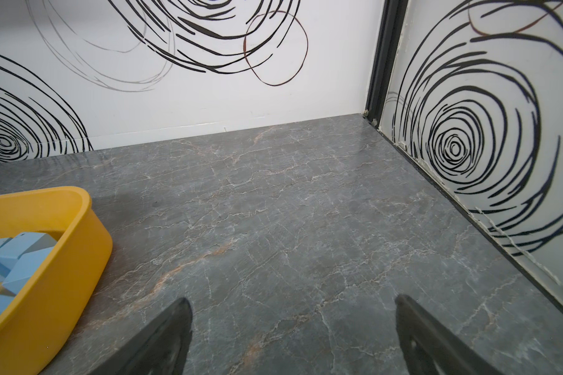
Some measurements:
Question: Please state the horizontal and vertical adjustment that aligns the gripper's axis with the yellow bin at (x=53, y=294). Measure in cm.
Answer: 18 centimetres to the left and 5 centimetres down

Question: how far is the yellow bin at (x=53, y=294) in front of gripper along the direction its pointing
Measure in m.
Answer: 0.04 metres

